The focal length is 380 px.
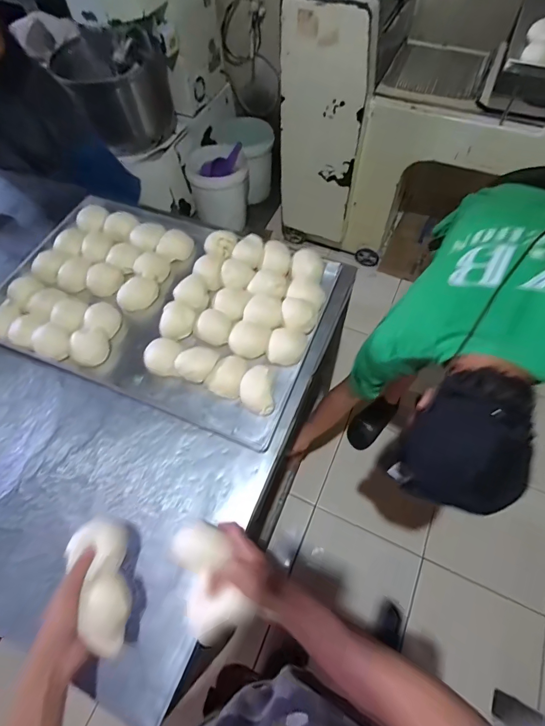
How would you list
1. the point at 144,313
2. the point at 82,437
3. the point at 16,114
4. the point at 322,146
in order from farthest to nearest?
the point at 322,146 → the point at 16,114 → the point at 144,313 → the point at 82,437

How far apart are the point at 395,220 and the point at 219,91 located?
4.226 feet

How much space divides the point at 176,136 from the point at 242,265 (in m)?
1.56

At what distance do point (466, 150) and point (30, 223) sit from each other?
1496 mm

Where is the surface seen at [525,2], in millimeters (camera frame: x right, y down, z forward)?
(1003, -1434, 1462)

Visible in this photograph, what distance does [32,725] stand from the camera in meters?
0.42

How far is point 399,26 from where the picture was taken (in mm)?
1448

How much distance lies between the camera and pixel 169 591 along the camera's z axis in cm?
59.9

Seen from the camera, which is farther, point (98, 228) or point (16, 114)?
point (16, 114)

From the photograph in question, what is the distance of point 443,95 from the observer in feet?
4.59

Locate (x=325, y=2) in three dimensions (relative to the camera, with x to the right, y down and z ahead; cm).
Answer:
(16.6, -114.3, 115.6)

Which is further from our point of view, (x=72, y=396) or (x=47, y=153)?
(x=47, y=153)

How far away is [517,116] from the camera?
4.131ft

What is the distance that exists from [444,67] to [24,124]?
1.54 meters

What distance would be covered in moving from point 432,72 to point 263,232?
1136 mm

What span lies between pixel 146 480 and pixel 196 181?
6.141ft

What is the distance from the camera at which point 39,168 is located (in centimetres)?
122.2

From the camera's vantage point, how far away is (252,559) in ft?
1.60

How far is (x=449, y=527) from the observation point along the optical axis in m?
1.49

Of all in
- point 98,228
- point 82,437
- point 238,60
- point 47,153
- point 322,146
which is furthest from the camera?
point 238,60

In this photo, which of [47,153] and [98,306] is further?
[47,153]

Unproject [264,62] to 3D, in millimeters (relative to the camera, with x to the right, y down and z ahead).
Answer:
(-46, -1672, 2036)

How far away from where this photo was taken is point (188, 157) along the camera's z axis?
2017mm
